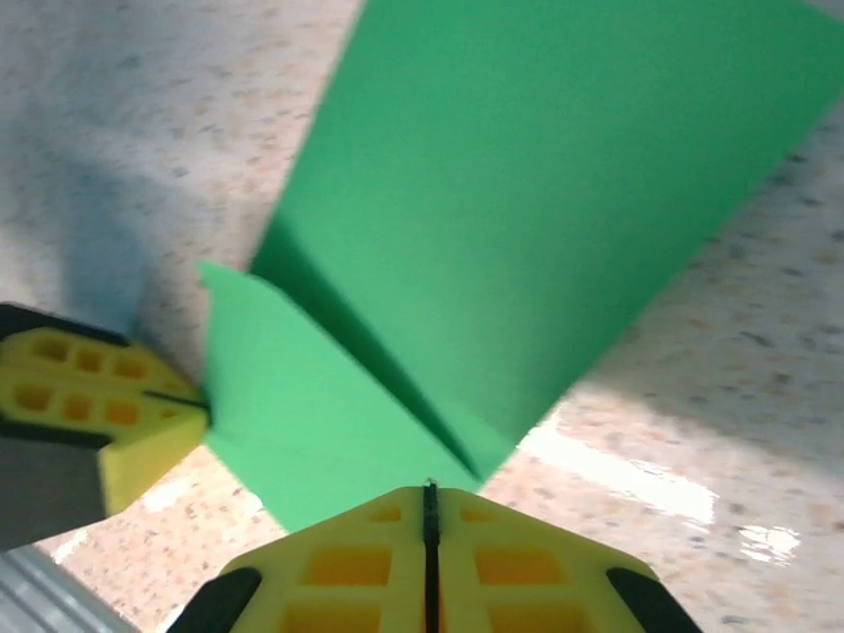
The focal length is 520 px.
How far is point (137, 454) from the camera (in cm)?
15.7
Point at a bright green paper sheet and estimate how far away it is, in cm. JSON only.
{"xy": [514, 165], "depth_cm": 11.6}
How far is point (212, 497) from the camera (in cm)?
19.8
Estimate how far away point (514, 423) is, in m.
0.13
